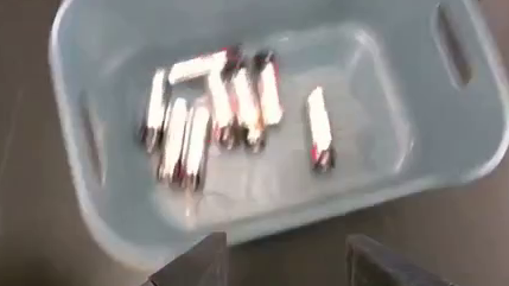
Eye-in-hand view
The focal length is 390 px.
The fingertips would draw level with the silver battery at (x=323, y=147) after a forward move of 13.6 centimetres.
